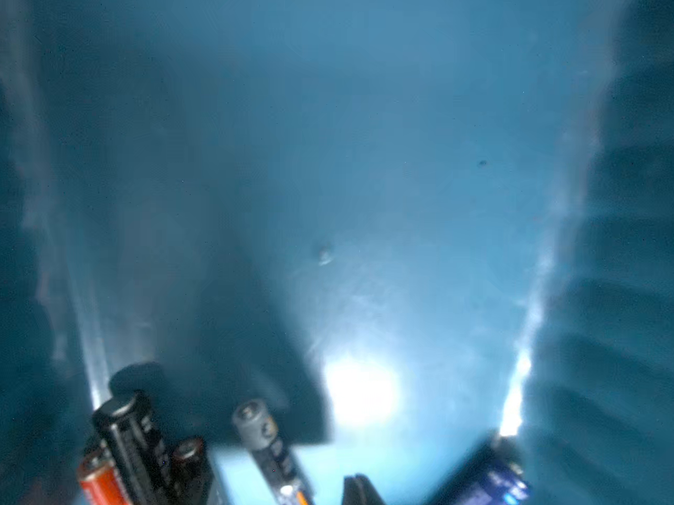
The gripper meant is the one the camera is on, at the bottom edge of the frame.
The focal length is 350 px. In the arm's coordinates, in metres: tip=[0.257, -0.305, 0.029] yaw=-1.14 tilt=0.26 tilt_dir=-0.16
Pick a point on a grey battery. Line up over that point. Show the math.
Grey battery: pixel (278, 462)
Spot straight below the gripper: (287, 470)
Error right in the picture ≈ -0.002 m
Error up in the picture ≈ 0.002 m
Picture right, in the arm's axes = (cos(yaw), sin(yaw)) = (cos(-1.14), sin(-1.14)) = (0.418, -0.909)
Picture up, in the arm's axes = (-sin(yaw), cos(yaw)) = (0.909, 0.418)
Move = error right × picture right + error up × picture up = -0.002 × (0.418, -0.909) + 0.002 × (0.909, 0.418) = (0.001, 0.003) m
Target = tip + move = (0.257, -0.305) + (0.001, 0.003) = (0.258, -0.302) m
Distance to move = √(0.001² + 0.003²) = 0.003 m
Lined up before moving (within 0.02 m)? 0.003 < 0.02, so yes
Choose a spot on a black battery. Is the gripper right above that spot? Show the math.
Black battery: pixel (132, 458)
Spot straight below the gripper: (287, 470)
Error right in the picture ≈ -0.040 m
Error up in the picture ≈ 0.012 m
Picture right, in the arm's axes = (cos(yaw), sin(yaw)) = (cos(-1.14), sin(-1.14)) = (0.418, -0.909)
Picture up, in the arm's axes = (-sin(yaw), cos(yaw)) = (0.909, 0.418)
Move = error right × picture right + error up × picture up = -0.040 × (0.418, -0.909) + 0.012 × (0.909, 0.418) = (-0.006, 0.041) m
Target = tip + move = (0.257, -0.305) + (-0.006, 0.041) = (0.251, -0.264) m
Distance to move = √((-0.006)² + 0.041²) = 0.041 m
Lined up (within 0.02 m)? 0.041 ≥ 0.02, so no
